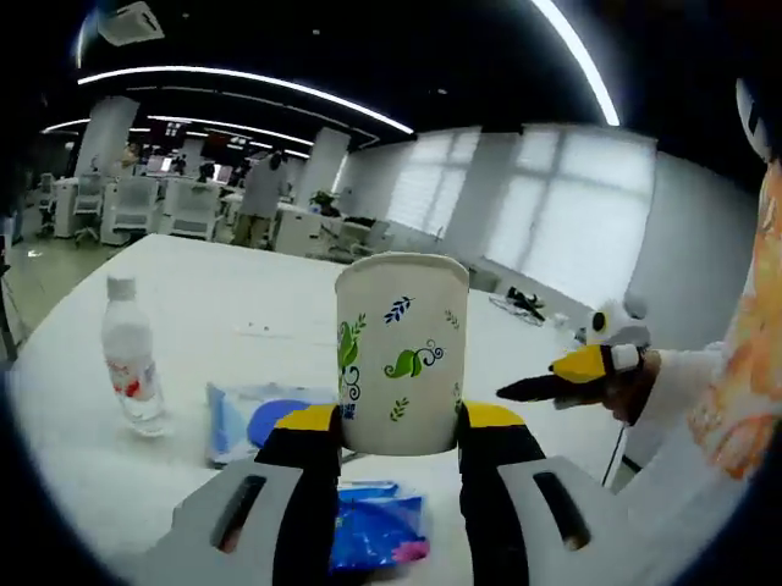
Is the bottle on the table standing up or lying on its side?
Standing upright
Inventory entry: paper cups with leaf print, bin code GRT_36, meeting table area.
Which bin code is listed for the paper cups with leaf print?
GRT_36
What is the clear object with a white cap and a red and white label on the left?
It is a plastic bottle.
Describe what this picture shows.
A gripper holds a patterned paper cup above a white table in an office, with a bottle and some packets on the table and another gripper at the right.
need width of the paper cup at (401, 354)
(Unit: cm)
Maybe 5.0 cm.
